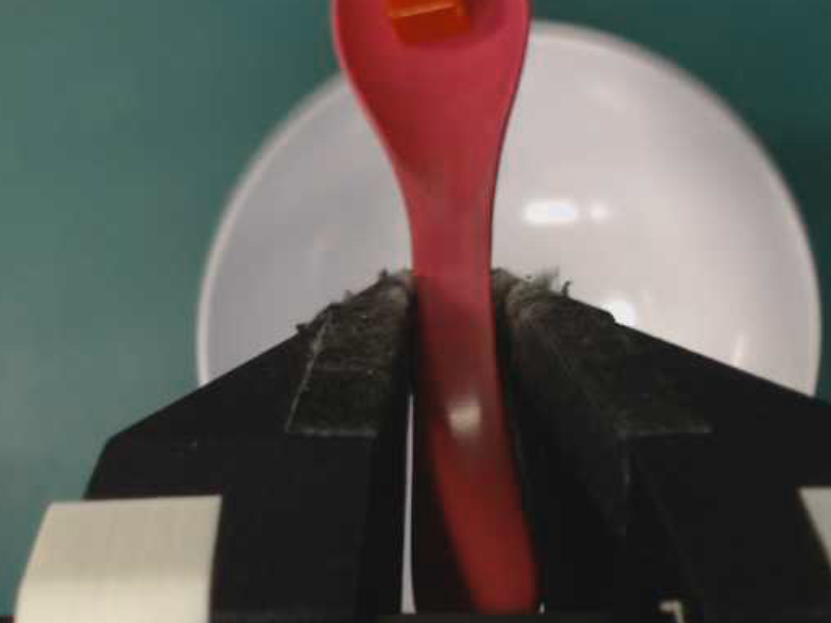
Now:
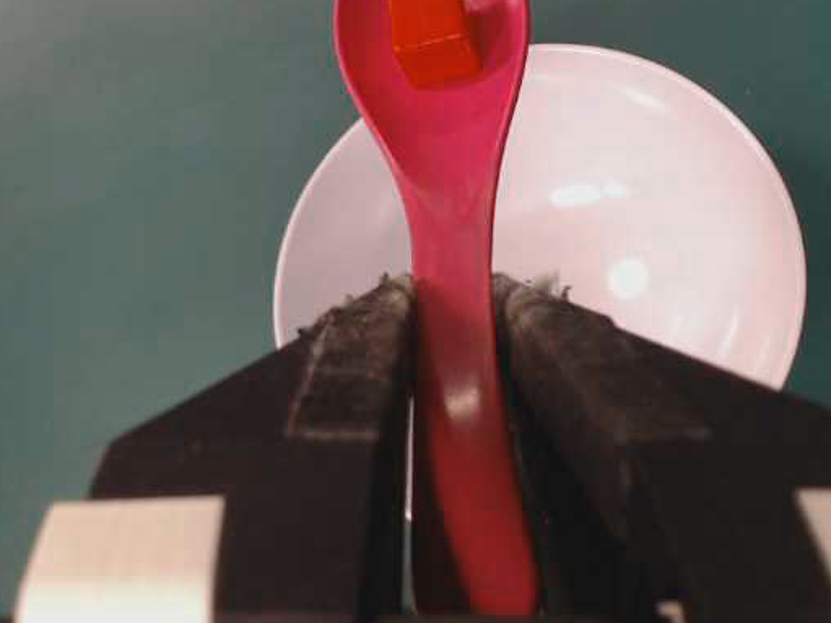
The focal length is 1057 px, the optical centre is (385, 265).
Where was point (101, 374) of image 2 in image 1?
[10, 398]
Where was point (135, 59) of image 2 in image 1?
[39, 27]
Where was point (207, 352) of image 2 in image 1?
[129, 373]
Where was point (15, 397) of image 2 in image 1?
out of view
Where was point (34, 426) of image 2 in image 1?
out of view
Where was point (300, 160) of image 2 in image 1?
[229, 150]
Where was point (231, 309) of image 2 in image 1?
[155, 325]
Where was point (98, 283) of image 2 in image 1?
[4, 292]
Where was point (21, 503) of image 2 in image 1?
out of view
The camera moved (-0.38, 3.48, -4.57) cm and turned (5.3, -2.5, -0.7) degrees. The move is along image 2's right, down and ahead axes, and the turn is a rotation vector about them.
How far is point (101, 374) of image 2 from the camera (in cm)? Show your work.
In image 1: (10, 398)
Lens distortion: small
Without the rotation = (10, 398) rotated by (-5.3, 2.5, 0.7) degrees = (54, 492)
Parallax in y = 492 − 374 = 118 px
Pixels from centre = 492 − 265 = 227 px
Depth = (focal length × move down − pixels from centre × move ahead) / parallax = (1057 × 3.48 − 227 × (-4.57)) / 118 = (3678.36 − (-1037.39)) / 118 = 4715.75 / 118 = 40.0 cm
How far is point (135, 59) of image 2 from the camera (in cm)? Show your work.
In image 1: (39, 27)
Lens distortion: small
Without the rotation = (39, 27) rotated by (-5.3, 2.5, 0.7) degrees = (97, 127)
Parallax in y = 127 − 59 = 68 px
Pixels from centre = 127 − 265 = -138 px
Depth = (focal length × move down − pixels from centre × move ahead) / parallax = (1057 × 3.48 − (-138) × (-4.57)) / 68 = (3678.36 − 630.66) / 68 = 3047.7 / 68 = 44.8 cm
